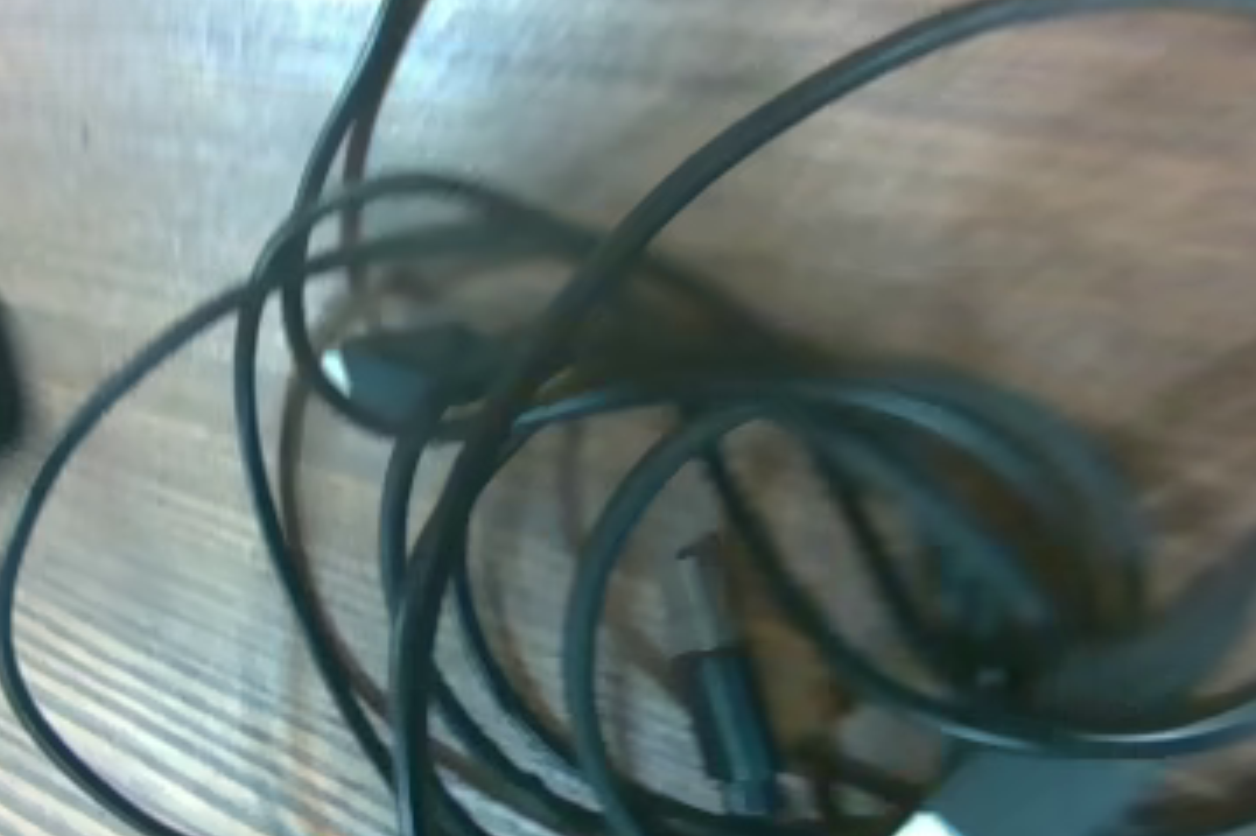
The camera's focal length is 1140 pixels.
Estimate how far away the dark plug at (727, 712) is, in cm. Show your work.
Physical size ≈ 3.5 cm
Opposite edges: (681, 554), (757, 813)
Size in pixels = √((757 − 681)² + (813 − 554)²) = 270 px
Distance = focal length × physical size / size in pixels = 1140 × 3.5 / 270 = 14.8 cm
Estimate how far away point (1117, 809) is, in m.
0.123
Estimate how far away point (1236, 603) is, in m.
0.122
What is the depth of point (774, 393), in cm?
13.9
